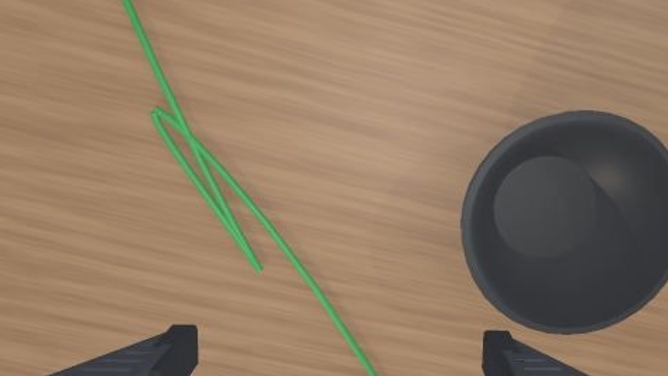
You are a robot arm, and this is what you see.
- Estimate the distance from the camera to the spot at pixel (242,88).
A. 21.1 cm
B. 38.3 cm
- A
- Could you estimate how far the bowl seen at (575,222) is from the camera?
A. 21.2 cm
B. 45.9 cm
- A
- What's the distance to the spot at pixel (497,95) from the camera position?
A. 13.4 cm
B. 20.7 cm
- B
- Roughly how far is the bowl seen at (575,222) from the spot at pixel (497,95) in the actual scene?
A. 3.2 cm
B. 1.5 cm
C. 0.7 cm
D. 7.0 cm
- D
